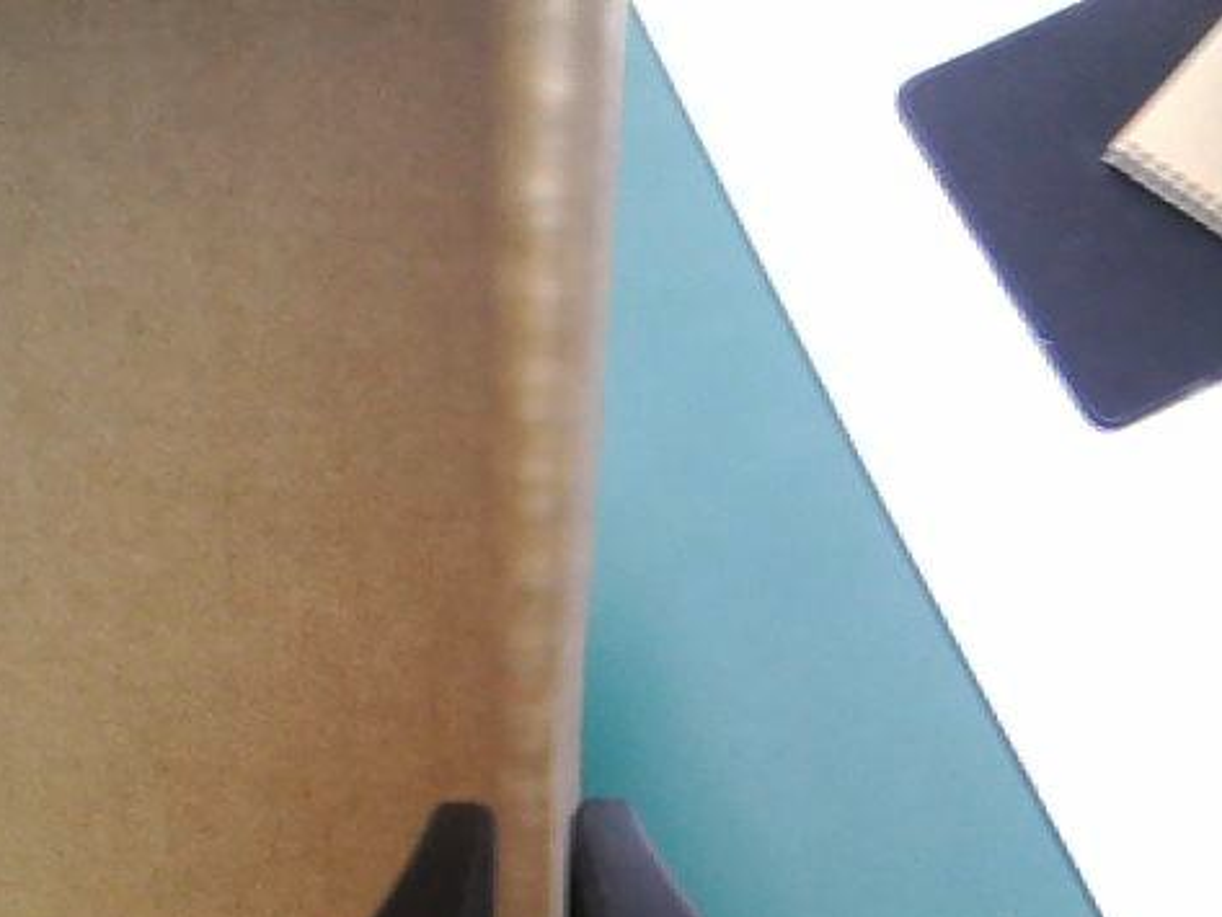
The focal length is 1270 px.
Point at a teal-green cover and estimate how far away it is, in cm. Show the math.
Pixel: (789, 716)
Edges: (630, 797), (946, 633)
Size in pixels = √((946 − 630)² + (797 − 633)²) = 356 px
True size ≈ 10.4 cm
Depth = focal length × true size / size in pixels = 1270 × 10.4 / 356 = 37.1 cm
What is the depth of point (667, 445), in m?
0.39
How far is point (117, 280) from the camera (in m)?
0.15
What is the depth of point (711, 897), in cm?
35.5
